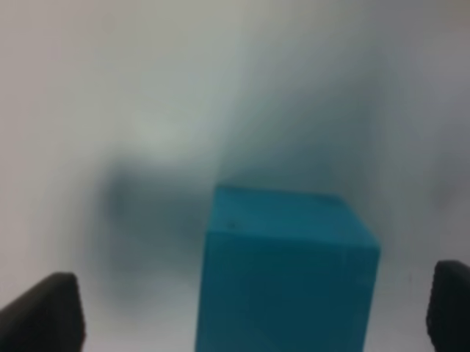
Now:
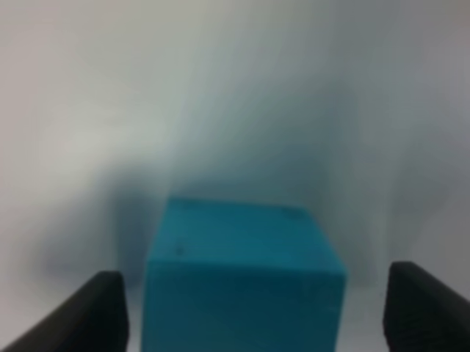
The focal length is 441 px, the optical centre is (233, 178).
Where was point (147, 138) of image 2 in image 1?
[195, 132]
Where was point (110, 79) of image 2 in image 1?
[164, 80]
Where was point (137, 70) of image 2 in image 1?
[188, 71]
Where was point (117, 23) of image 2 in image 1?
[171, 30]
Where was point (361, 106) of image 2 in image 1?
[389, 103]
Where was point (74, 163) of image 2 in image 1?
[131, 154]
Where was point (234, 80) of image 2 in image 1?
[273, 79]
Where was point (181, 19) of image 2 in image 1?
[227, 26]
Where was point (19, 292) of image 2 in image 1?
[81, 268]
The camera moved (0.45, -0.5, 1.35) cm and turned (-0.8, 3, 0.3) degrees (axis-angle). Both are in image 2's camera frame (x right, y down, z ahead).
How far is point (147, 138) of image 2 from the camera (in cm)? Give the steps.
In image 1: (195, 132)
Lens distortion: small
With the camera's turn undone = (195, 132) rotated by (0.8, -3, -0.3) degrees = (171, 126)
Disparity in x = 171 - 147 = 24 px
Pixels from centre = 171 - 233 = -62 px
Depth = (focal length × move right - pixels from centre × move ahead) / disparity = (441 × 0.45 - (-62) × 1.35) / 24 = (198.45 - (-83.7)) / 24 = 282.15 / 24 = 11.8 cm
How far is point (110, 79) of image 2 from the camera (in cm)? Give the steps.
In image 1: (164, 80)
Lens distortion: small
With the camera's turn undone = (164, 80) rotated by (0.8, -3, -0.3) degrees = (139, 73)
Disparity in x = 139 - 110 = 29 px
Pixels from centre = 139 - 233 = -94 px
Depth = (focal length × move right - pixels from centre × move ahead) / disparity = (441 × 0.45 - (-94) × 1.35) / 29 = (198.45 - (-126.9)) / 29 = 325.35 / 29 = 11.2 cm
